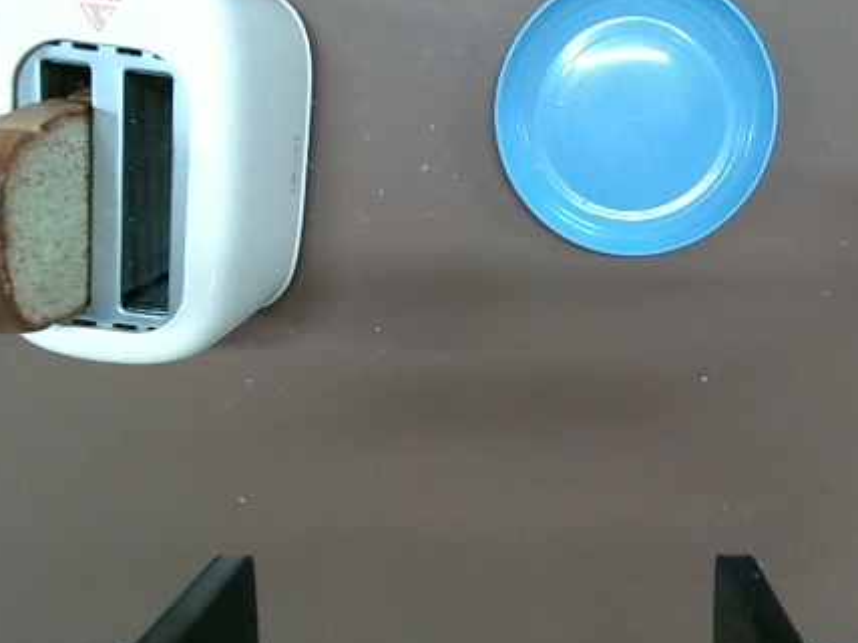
Between the blue plate near (635, 97) and the bread slice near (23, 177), the object the gripper's fingertips would have to travel farther to reach is the blue plate.
Which way the toaster moves to reach the blue plate near (635, 97), left or right in the image: right.
Vertical direction of the bread slice from the toaster in the frame: down
